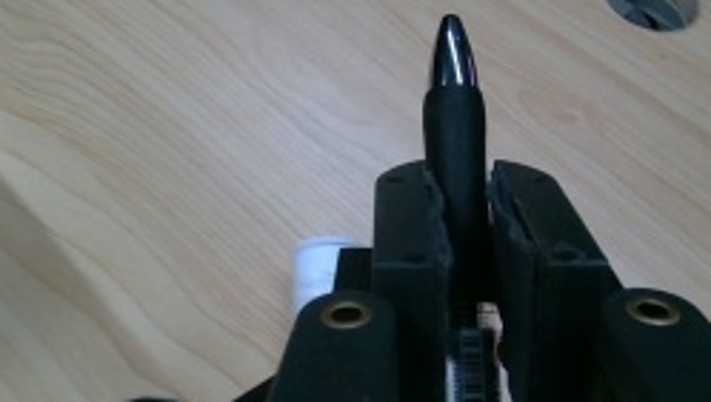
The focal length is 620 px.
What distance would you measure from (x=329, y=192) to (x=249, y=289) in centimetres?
4.8

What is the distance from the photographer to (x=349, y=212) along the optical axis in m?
0.24

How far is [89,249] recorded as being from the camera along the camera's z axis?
0.23 metres

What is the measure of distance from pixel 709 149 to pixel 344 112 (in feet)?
0.52

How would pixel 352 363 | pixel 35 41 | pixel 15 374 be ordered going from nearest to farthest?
pixel 352 363 < pixel 15 374 < pixel 35 41

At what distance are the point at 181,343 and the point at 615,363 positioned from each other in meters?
0.18

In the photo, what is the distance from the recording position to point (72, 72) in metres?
0.27

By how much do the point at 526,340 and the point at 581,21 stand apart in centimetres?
25.4

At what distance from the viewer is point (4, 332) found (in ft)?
0.71

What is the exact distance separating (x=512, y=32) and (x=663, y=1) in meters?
0.09

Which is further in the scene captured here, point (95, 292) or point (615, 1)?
point (615, 1)

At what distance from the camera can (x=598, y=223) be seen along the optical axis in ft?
0.78

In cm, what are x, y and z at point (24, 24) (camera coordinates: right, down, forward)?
(-14.8, -8.0, 28.7)

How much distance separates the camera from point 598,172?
24.8 centimetres

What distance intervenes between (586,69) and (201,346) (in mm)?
201

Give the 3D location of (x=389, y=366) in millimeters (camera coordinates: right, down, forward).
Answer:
(4, 16, 62)

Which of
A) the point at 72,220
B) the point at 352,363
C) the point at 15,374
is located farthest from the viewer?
the point at 72,220

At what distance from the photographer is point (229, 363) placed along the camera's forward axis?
0.21 m

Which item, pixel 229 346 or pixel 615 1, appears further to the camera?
pixel 615 1

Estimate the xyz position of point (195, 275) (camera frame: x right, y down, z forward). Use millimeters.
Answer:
(-56, 26, 228)

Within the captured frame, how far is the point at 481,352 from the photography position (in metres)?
0.09

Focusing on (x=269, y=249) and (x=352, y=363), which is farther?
(x=269, y=249)

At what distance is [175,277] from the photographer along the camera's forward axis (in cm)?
22.7
